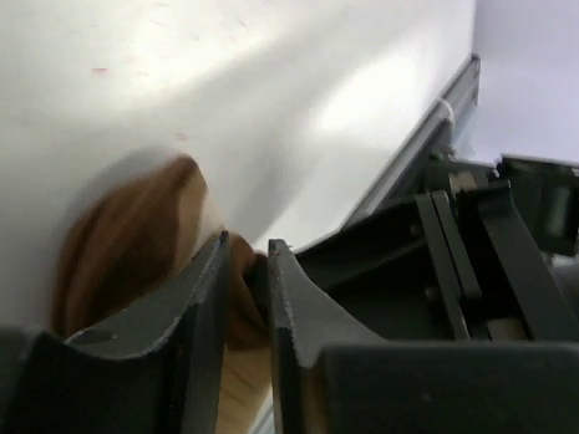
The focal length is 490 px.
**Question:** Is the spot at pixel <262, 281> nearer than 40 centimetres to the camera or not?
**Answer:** yep

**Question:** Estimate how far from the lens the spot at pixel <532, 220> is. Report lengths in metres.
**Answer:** 0.403 metres

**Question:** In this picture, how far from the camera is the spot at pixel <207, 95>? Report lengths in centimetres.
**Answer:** 18.3 centimetres

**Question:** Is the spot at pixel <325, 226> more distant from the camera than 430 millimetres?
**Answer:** nope

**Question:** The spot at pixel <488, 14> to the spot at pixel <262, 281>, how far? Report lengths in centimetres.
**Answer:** 60.1 centimetres

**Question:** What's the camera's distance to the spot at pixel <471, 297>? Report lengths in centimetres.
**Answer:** 13.1 centimetres

